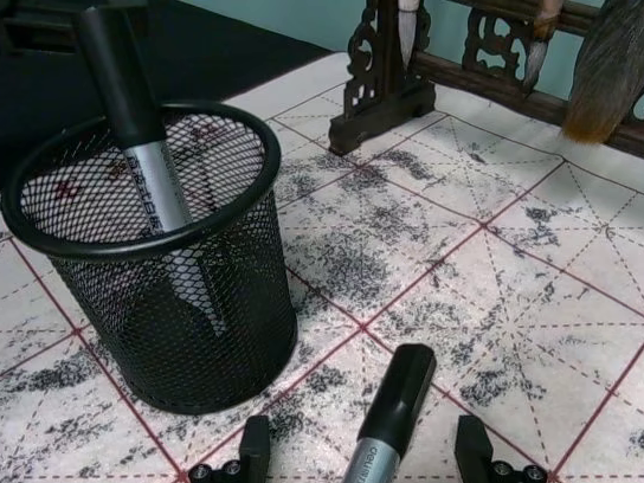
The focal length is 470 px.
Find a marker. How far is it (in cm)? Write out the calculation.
Location: (387, 427)
Edges: (360, 429), (407, 447)
Apparent size = √((407 − 360)² + (447 − 429)²) = 50 px
Real size ≈ 1.9 cm
Distance from the camera = focal length × real size ÷ apparent size = 470 × 1.9 ÷ 50 = 17.9 cm
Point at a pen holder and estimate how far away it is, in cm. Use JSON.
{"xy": [72, 200], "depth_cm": 17.7}
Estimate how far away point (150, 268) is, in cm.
13.6
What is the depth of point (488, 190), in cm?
29.7
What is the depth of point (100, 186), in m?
0.188
